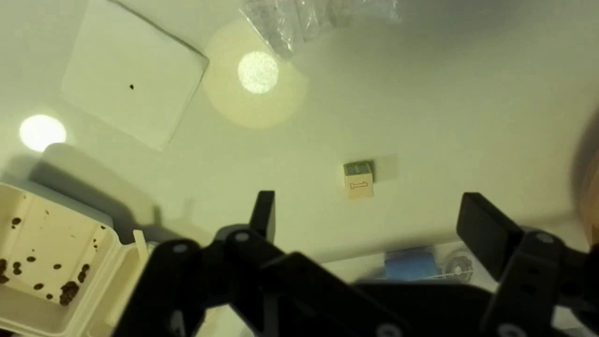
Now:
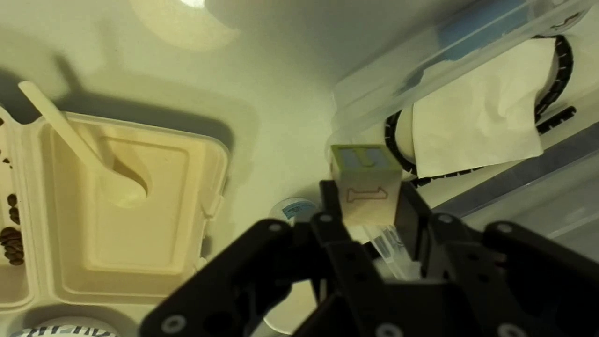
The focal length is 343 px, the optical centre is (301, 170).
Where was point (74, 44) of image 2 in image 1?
[168, 204]
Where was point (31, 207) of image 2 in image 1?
[99, 284]
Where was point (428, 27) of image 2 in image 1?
[380, 253]
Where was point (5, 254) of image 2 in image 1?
[60, 296]
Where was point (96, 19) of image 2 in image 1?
[186, 197]
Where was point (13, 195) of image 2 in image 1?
[87, 265]
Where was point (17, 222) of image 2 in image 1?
[80, 281]
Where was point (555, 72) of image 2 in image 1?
hidden
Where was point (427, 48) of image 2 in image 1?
[377, 264]
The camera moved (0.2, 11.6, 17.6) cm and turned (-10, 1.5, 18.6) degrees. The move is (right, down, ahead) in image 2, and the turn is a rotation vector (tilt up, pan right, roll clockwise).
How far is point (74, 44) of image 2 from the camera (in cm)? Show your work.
In image 1: (168, 204)
Lens distortion: small
Without the rotation = (168, 204) rotated by (10, -1.5, -18.6) degrees = (168, 187)
Shift in y = 187 - 44 = 143 px
Pixels from centre = 187 - 170 = 17 px
Depth = (focal length * move down - pixels from centre * move ahead) / shift = (343 * 11.6 - 17 * 17.6) / 143 = (3978.8 - 299.2) / 143 = 3679.6 / 143 = 25.7 cm
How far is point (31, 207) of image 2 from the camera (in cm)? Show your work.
In image 1: (99, 284)
Lens distortion: small
Without the rotation = (99, 284) rotated by (10, -1.5, -18.6) degrees = (134, 279)
Shift in x = 134 - 31 = 103 px
Pixels from centre = 134 - 301 = -167 px
Depth = (focal length * move right - pixels from centre * move ahead) / shift = (343 * 0.2 - (-167) * 17.6) / 103 = (68.6 - (-2939.2)) / 103 = 3007.8 / 103 = 29.2 cm
